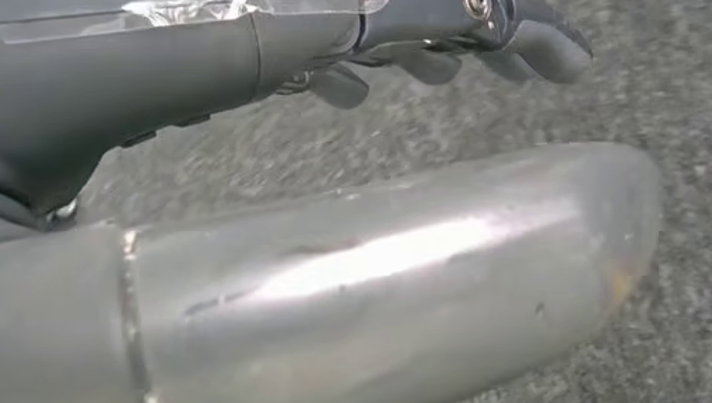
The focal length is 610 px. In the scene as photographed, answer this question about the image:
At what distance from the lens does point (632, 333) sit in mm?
502

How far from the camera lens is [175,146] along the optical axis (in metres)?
0.931

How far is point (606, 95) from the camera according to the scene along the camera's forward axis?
0.539 m

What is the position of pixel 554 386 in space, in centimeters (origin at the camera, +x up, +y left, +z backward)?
(-17.4, -18.5, -54.1)

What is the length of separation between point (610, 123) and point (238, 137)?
0.504 metres

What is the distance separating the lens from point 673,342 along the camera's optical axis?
0.481 metres

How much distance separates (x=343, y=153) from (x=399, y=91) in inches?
4.00

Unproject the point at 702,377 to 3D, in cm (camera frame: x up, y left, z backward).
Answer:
(-14.7, -28.8, -46.4)

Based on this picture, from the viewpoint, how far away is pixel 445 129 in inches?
25.36

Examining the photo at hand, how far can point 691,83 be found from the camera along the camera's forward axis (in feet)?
1.613

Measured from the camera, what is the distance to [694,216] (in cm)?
48.0

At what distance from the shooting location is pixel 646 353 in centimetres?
49.3

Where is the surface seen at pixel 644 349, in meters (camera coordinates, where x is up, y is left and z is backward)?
(-0.129, -0.251, -0.495)

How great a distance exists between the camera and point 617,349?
0.509 meters
